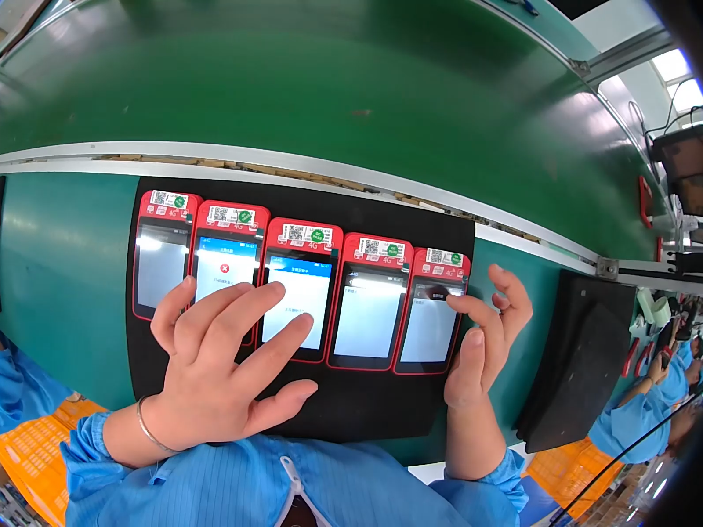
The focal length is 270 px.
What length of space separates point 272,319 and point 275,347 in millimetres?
66

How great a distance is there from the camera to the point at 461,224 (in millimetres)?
258

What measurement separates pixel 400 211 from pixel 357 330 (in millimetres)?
114

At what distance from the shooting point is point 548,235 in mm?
304

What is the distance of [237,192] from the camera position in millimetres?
225

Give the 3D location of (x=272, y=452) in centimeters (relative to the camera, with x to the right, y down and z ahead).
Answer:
(-5.9, 15.5, 17.4)

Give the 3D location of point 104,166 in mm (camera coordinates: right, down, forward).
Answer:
(-282, -114, 198)

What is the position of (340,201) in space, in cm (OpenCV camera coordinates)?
(-0.9, -5.4, 23.5)

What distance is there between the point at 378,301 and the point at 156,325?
0.171 meters

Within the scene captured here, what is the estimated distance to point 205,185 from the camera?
222 mm

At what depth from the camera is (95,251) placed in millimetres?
193

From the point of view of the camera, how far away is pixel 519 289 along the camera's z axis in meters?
0.199

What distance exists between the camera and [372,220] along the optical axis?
9.54 inches

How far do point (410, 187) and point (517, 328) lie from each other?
17.0 cm

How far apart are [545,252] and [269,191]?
350mm

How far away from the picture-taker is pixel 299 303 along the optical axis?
216 mm

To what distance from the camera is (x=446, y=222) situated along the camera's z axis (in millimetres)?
256
